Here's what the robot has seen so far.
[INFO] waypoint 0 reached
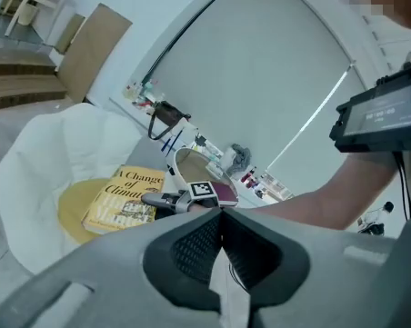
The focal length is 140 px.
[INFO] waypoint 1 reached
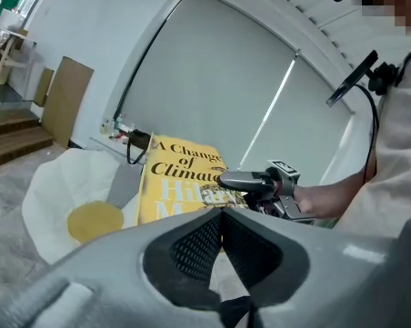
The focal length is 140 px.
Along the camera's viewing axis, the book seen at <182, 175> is 24.3 centimeters out.
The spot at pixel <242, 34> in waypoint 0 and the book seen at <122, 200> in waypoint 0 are 168.2 centimeters apart.
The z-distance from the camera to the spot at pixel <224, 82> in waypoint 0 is 124.7 centimeters.
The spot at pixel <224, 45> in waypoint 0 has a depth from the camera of 108.7 centimeters.
